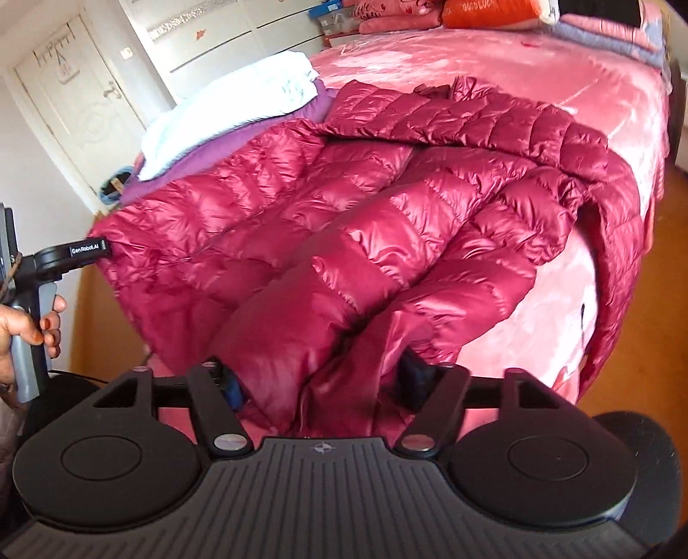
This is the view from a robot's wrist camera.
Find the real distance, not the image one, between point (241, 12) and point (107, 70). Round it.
1.2m.

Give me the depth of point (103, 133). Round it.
1.9m.

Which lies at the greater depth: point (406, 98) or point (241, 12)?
Point (241, 12).

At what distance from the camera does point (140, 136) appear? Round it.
2.1m.

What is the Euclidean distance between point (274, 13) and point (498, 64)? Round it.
2.2m.

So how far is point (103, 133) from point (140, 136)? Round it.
0.3m.

